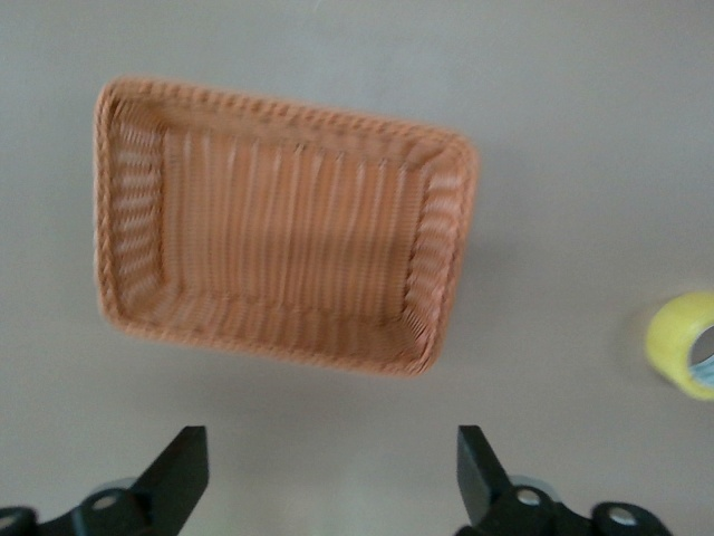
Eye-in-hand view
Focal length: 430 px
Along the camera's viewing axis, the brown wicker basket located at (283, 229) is 46.1 cm out.
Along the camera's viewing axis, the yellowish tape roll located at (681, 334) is 45.4 cm out.
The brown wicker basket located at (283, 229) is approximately 24.1 cm in width.
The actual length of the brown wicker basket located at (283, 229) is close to 34.3 cm.
